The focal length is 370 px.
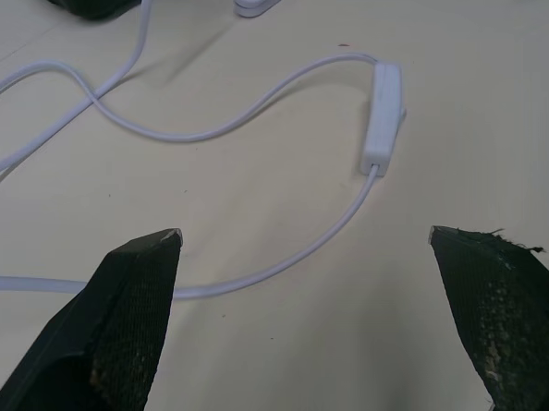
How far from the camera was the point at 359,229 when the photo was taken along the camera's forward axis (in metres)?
0.175

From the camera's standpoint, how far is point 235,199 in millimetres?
195

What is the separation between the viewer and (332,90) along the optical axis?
227mm

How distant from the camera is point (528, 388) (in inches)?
2.53

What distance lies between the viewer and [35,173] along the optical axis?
224mm

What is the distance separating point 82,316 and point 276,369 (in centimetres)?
9.8

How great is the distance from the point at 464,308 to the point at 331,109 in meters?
0.159

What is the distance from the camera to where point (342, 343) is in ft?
0.469

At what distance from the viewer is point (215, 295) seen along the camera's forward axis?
0.545 ft

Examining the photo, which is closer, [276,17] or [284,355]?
[284,355]

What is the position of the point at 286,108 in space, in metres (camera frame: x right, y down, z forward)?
(0.007, -0.060, 0.225)

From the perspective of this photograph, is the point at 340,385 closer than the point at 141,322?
No

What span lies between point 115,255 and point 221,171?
0.134m

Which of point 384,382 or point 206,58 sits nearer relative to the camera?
point 384,382

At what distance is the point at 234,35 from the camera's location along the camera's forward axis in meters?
0.275

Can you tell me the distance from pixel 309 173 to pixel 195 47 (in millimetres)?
148

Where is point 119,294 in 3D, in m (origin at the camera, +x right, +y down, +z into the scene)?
(-0.028, 0.016, 0.066)

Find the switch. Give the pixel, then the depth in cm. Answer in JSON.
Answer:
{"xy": [384, 119], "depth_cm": 17.8}
